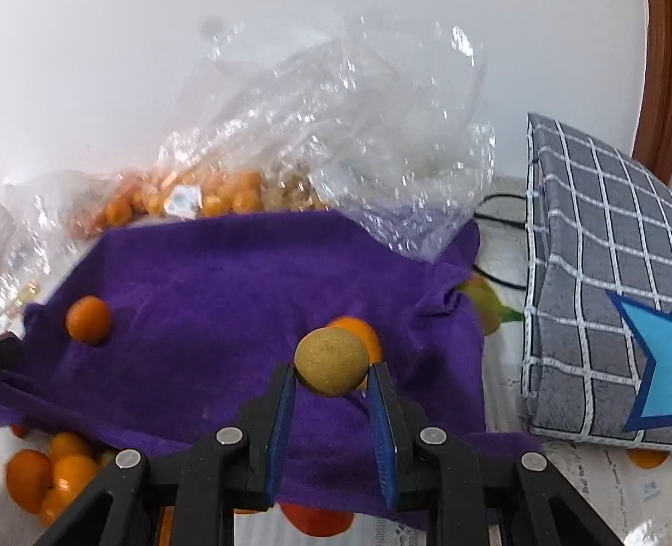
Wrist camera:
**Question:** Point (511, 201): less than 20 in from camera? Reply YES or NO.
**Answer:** YES

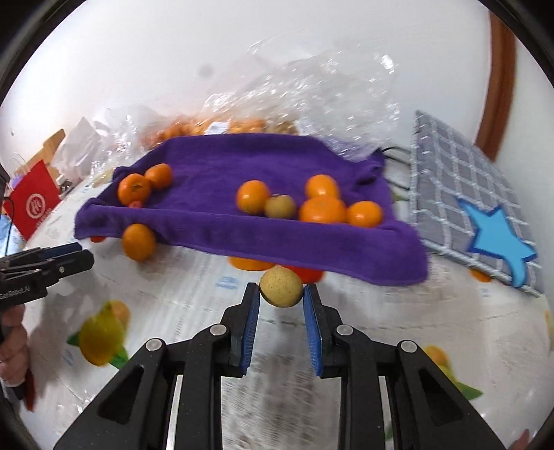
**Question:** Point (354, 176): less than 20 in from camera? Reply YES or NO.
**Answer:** YES

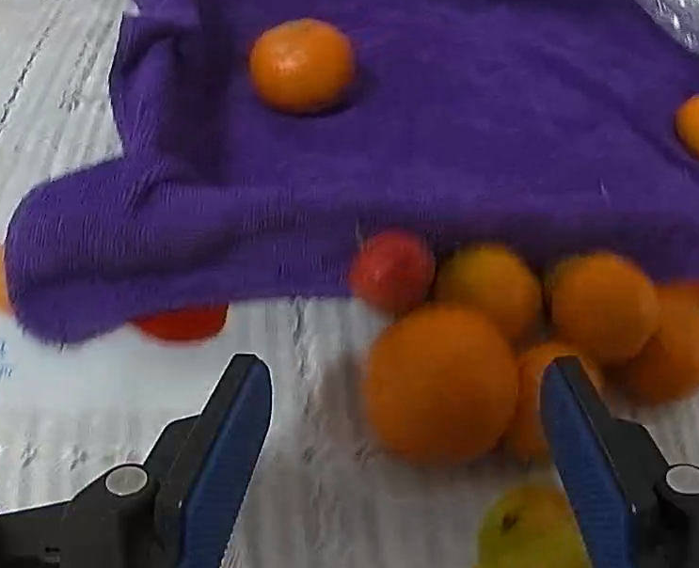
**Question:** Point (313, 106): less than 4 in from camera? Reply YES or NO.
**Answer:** NO

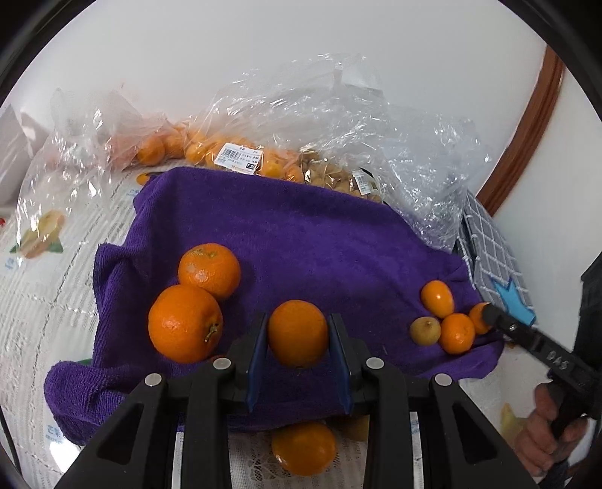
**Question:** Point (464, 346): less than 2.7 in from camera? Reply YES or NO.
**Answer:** NO

